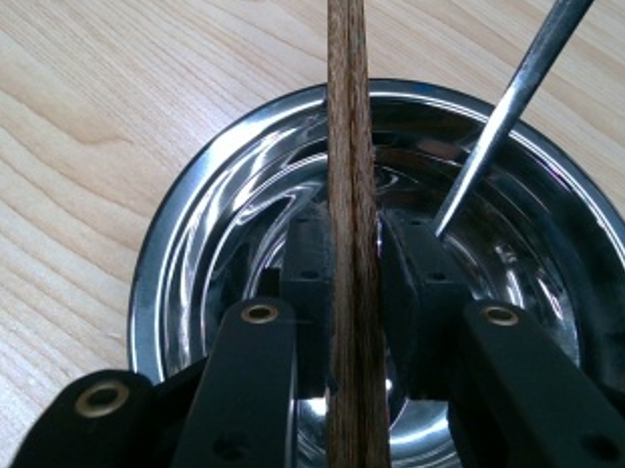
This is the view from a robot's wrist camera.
What distance is there between the steel bowl at (195, 193) and the point at (5, 173)? Tell me briefly.
Answer: Approximately 98 mm.
Is the camera more than 60 mm away from the steel bowl at (195, 193)?
Answer: Yes.
I need to know if the thin metal handle at (517, 91) is closer than 200 mm to the camera.
Answer: Yes.
Taking 300 mm as the threshold, is the point at (137, 197) beyond it from the camera?
Answer: No.
Could you estimate how far the point at (258, 147) is from the camera? Tell me briefly.
Answer: 123 mm or so.
Need depth of the point at (5, 173) from the camera. Tell me briefly.
Answer: The camera is 162 mm from the point at (5, 173).
From the camera's point of view, is the point at (497, 171) or the point at (579, 53) farther away? Tell me briefly.
Answer: The point at (579, 53) is the more distant one.
What's the range from the camera to the point at (400, 187)? Tell me briefly.
Answer: I'd estimate 149 mm.
